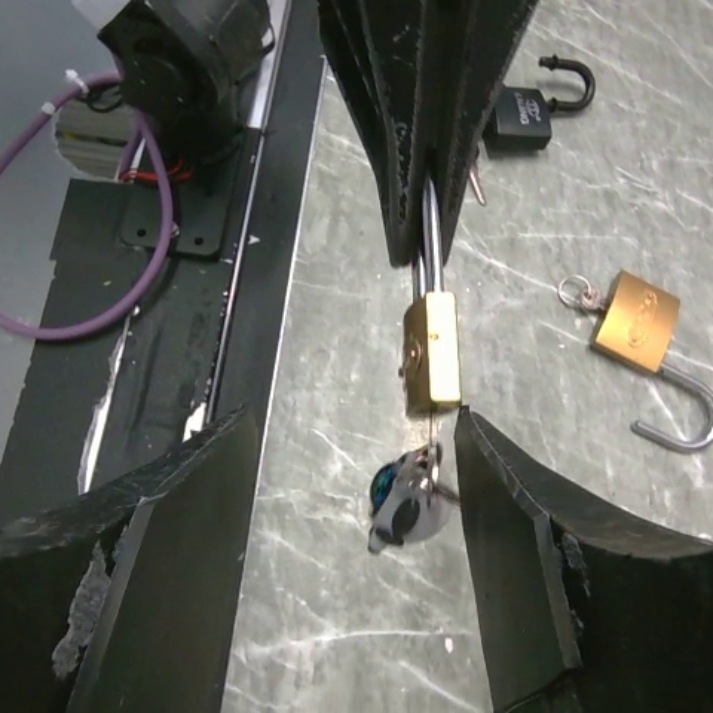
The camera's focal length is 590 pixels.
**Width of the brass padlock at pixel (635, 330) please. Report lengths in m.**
0.054

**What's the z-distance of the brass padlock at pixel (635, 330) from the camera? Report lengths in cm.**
42.6

